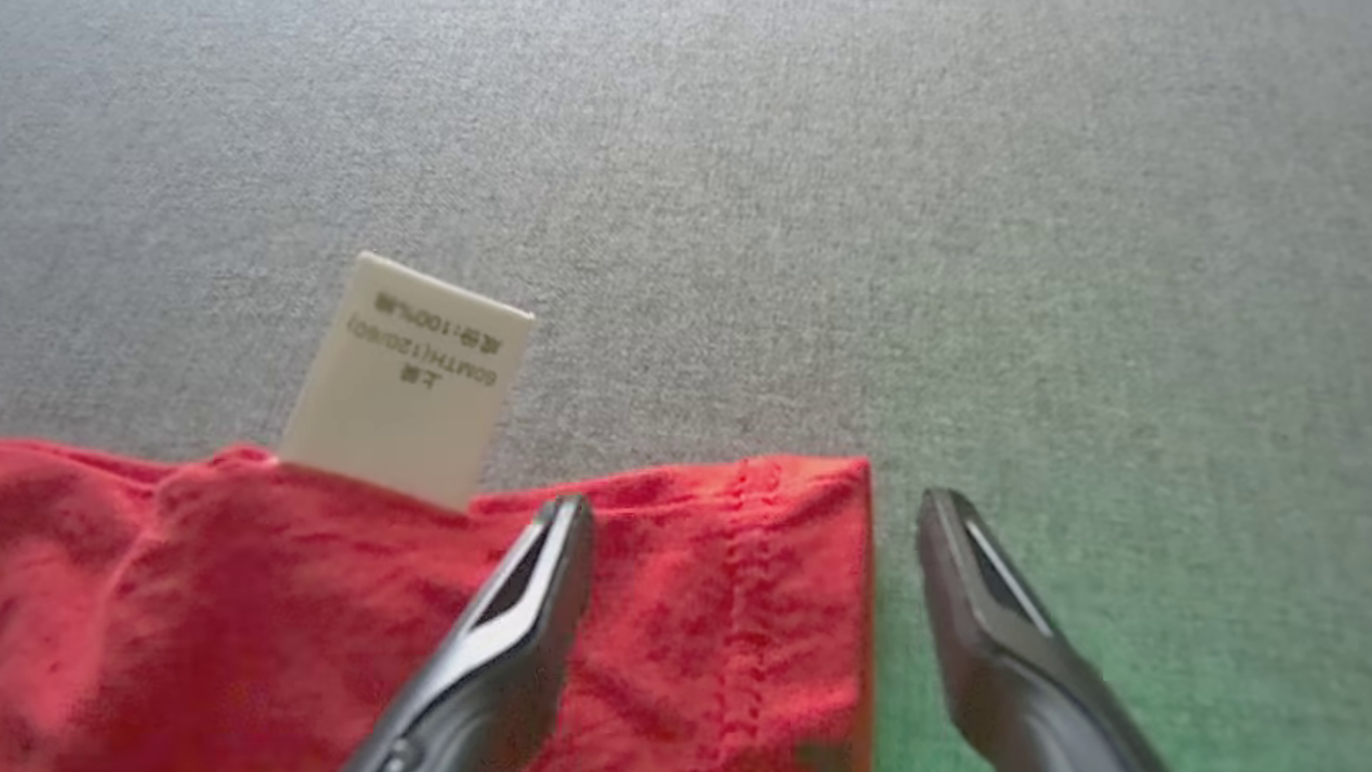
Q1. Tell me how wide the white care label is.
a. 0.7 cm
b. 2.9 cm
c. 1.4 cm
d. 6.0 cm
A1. b

